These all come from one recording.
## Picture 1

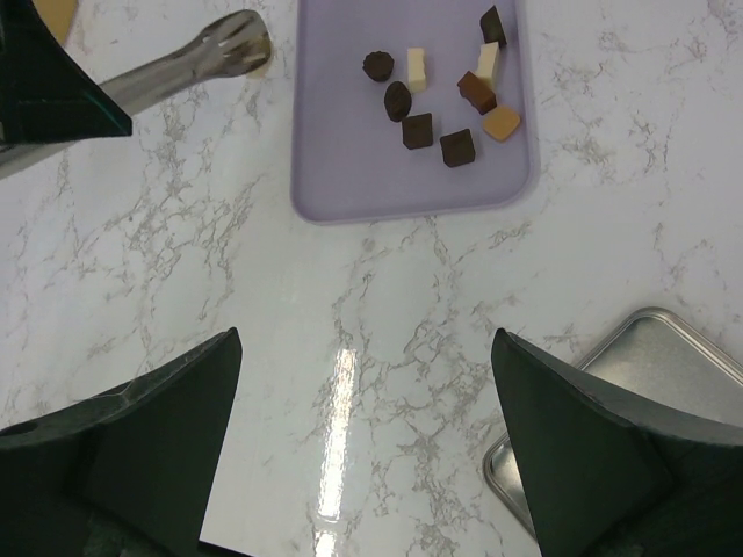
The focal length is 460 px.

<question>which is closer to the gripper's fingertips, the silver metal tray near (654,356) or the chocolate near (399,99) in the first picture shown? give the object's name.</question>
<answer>the silver metal tray</answer>
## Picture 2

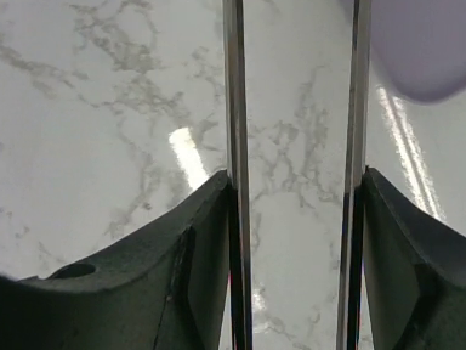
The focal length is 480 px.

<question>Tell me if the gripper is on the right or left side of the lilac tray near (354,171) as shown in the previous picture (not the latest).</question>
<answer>right</answer>
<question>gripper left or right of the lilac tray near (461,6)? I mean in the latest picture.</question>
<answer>left</answer>
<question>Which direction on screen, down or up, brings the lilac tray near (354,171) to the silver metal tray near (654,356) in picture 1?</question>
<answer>down</answer>
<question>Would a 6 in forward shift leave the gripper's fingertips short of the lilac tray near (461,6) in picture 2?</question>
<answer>yes</answer>
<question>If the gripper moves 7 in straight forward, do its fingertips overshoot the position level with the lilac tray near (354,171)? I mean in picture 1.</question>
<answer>no</answer>
